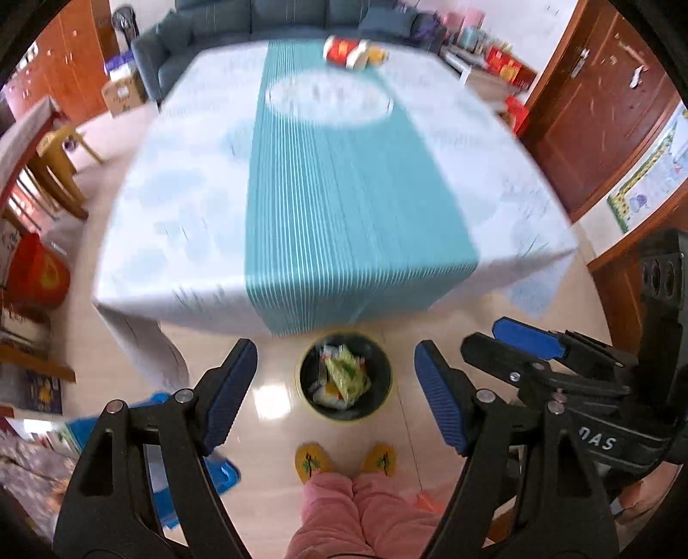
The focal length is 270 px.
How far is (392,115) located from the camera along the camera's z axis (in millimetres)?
370

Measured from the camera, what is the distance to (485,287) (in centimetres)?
35.4

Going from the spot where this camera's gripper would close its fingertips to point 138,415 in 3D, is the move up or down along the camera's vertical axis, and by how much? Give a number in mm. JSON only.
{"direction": "down", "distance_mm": 19}

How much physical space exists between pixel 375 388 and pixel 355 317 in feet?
1.375

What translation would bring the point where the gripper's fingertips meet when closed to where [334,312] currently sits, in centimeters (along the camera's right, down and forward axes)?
(-0.4, 1.7, 19.2)

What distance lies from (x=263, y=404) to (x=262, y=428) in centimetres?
8.4

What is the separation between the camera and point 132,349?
0.881 ft

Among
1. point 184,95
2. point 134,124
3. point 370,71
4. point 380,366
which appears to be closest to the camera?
point 184,95

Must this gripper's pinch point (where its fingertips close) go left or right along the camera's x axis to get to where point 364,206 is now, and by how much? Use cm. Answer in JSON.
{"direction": "right", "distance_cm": 2.9}

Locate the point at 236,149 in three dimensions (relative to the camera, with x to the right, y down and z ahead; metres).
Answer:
(-0.131, -0.157, 0.302)

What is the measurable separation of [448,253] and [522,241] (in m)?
0.134

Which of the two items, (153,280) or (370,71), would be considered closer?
(153,280)

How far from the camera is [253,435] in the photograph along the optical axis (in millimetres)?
703

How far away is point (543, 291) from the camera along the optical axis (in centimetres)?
38.6

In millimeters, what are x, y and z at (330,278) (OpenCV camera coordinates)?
(-7, 8, 246)

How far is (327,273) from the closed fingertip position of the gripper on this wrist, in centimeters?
12.0

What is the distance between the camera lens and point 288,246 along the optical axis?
0.252 metres

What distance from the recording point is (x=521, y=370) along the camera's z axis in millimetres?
108

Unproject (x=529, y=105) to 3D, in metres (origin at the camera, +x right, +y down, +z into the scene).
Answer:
(1.563, -1.345, 1.415)

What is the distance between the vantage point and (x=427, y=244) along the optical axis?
27.1cm

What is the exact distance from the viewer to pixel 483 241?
0.927ft

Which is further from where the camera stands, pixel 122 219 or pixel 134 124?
pixel 134 124

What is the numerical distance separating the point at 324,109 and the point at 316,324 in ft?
1.074

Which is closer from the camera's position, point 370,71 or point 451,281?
point 451,281

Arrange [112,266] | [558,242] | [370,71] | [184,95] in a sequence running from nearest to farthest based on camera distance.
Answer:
[112,266], [558,242], [184,95], [370,71]

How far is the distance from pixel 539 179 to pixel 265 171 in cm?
47.5
